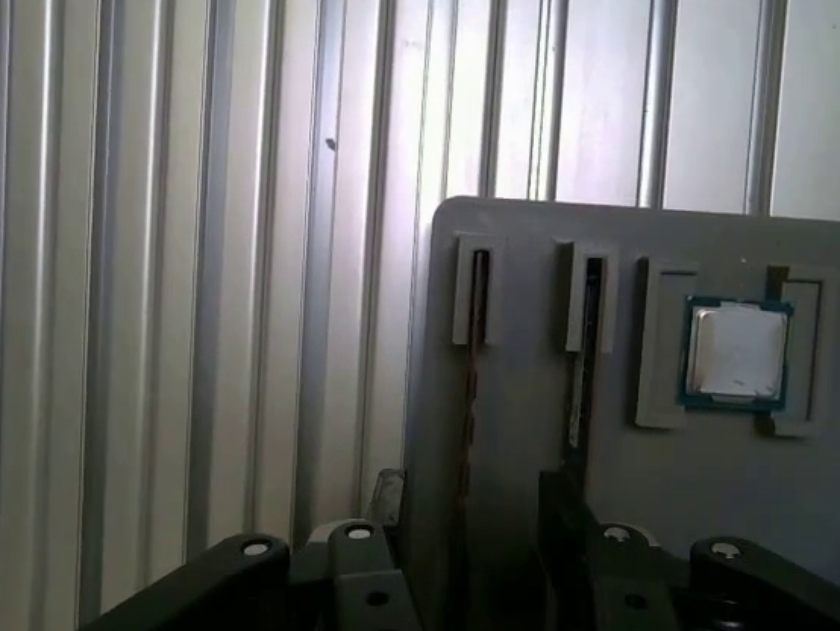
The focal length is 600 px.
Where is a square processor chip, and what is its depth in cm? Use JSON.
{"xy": [736, 340], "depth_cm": 19.8}
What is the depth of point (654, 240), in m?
0.21
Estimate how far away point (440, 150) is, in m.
0.21
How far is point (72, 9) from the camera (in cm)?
21.2
